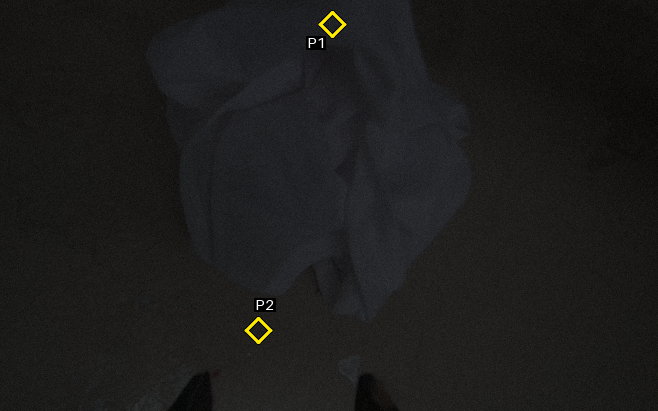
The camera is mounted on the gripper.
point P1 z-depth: 128 millimeters
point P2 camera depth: 210 millimeters
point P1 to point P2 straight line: 175 millimeters
